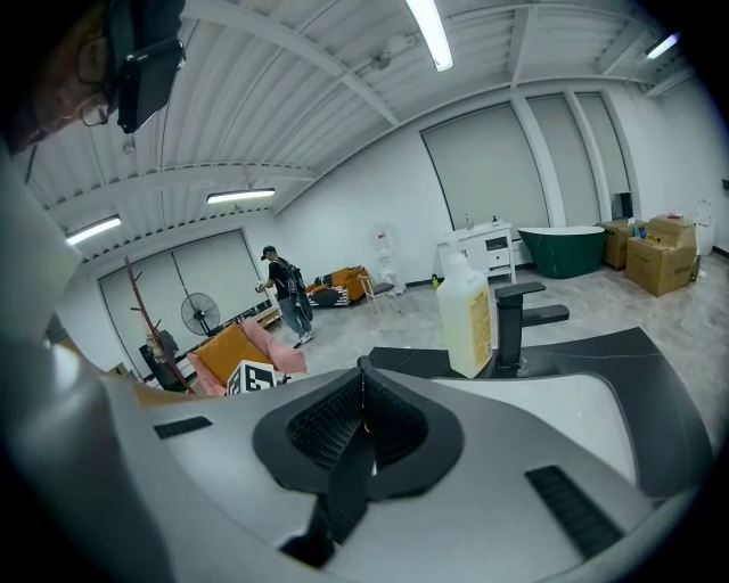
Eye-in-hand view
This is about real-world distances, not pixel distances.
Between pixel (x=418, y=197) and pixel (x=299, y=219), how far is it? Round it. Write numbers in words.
Two hundred fifty-five centimetres.
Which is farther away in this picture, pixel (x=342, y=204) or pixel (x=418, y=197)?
Pixel (x=342, y=204).
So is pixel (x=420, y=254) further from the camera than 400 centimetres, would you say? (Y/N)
N.
